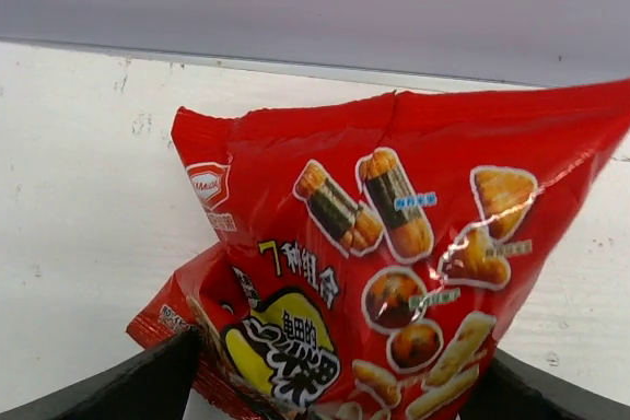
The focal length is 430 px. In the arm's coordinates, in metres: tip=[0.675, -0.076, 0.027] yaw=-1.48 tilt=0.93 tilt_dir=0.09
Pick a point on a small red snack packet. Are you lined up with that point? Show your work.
Small red snack packet: at (394, 275)
Going straight down, the gripper lands at: (322, 336)
Error right in the picture ≈ 0.015 m
Error up in the picture ≈ 0.017 m
Picture right, in the arm's axes = (cos(yaw), sin(yaw)) = (cos(-1.48), sin(-1.48)) = (0.091, -0.996)
Picture up, in the arm's axes = (-sin(yaw), cos(yaw)) = (0.996, 0.091)
Move = error right × picture right + error up × picture up = 0.015 × (0.091, -0.996) + 0.017 × (0.996, 0.091) = (0.018, -0.013) m
Target = tip + move = (0.675, -0.076) + (0.018, -0.013) = (0.693, -0.089) m
Length of the move = √(0.018² + (-0.013)²) = 0.022 m
Lined up (within 0.02 m)? 0.022 ≥ 0.02, so no
